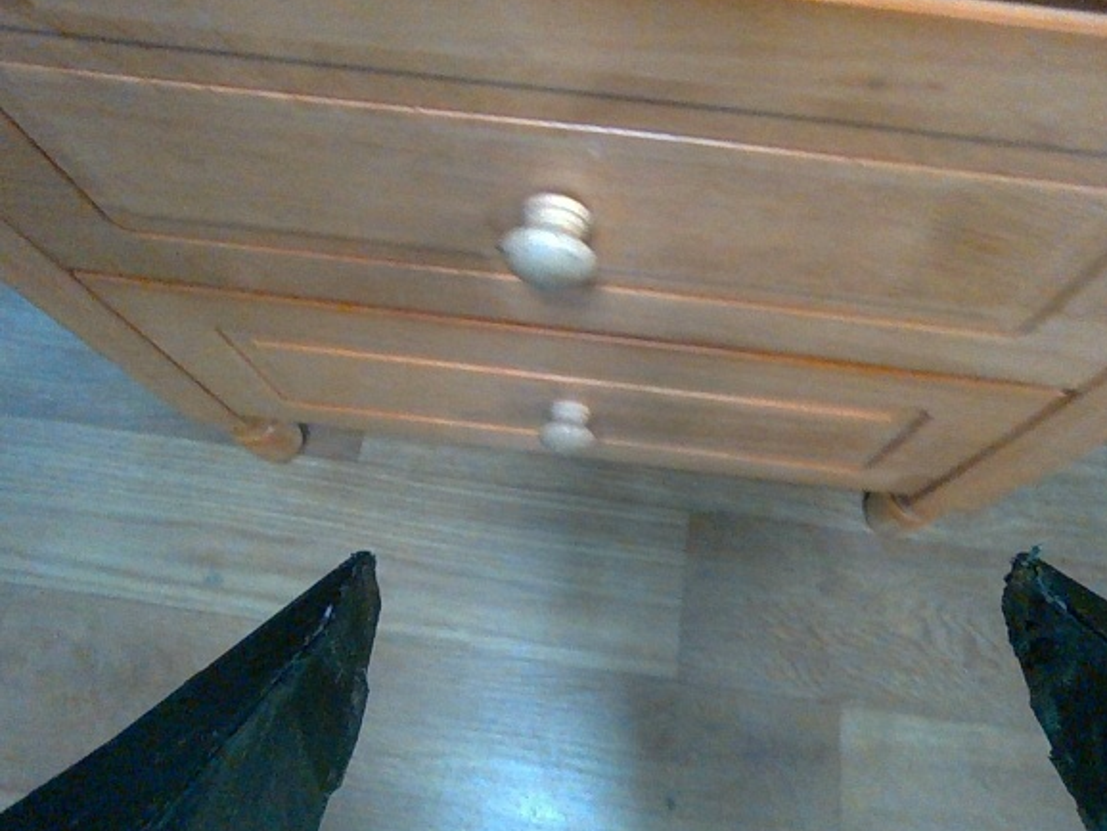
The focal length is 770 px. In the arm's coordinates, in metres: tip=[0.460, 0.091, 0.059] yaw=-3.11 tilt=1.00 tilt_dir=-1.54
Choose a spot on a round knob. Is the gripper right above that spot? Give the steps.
Round knob: pixel (546, 253)
Spot straight below the gripper: (620, 744)
Offset right in the image ≈ -0.026 m
Offset up in the image ≈ 0.098 m
Image right, in the arm's axes = (cos(yaw), sin(yaw)) = (cos(-3.11), sin(-3.11)) = (-1.000, -0.032)
Image up, in the arm's axes = (-sin(yaw), cos(yaw)) = (0.032, -1.000)
Move = offset right · image right + offset up · image up = -0.026 · (-1.000, -0.032) + 0.098 · (0.032, -1.000) = (0.029, -0.097) m
Goal = tip + move = (0.460, 0.091) + (0.029, -0.097) = (0.489, -0.006) m
Length of the move = √(0.029² + (-0.097)²) = 0.101 m
Lined up (within 0.02 m)? 0.101 ≥ 0.02, so no
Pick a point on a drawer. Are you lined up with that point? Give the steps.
Drawer: pixel (278, 359)
Spot straight below the gripper: (620, 744)
Offset right in the image ≈ -0.155 m
Offset up in the image ≈ 0.141 m
Image right, in the arm's axes = (cos(yaw), sin(yaw)) = (cos(-3.11), sin(-3.11)) = (-1.000, -0.032)
Image up, in the arm's axes = (-sin(yaw), cos(yaw)) = (0.032, -1.000)
Move = offset right · image right + offset up · image up = -0.155 · (-1.000, -0.032) + 0.141 · (0.032, -1.000) = (0.160, -0.136) m
Goal = tip + move = (0.460, 0.091) + (0.160, -0.136) = (0.620, -0.045) m
Length of the move = √(0.160² + (-0.136)²) = 0.210 m
Lined up (within 0.02 m)? 0.210 ≥ 0.02, so no
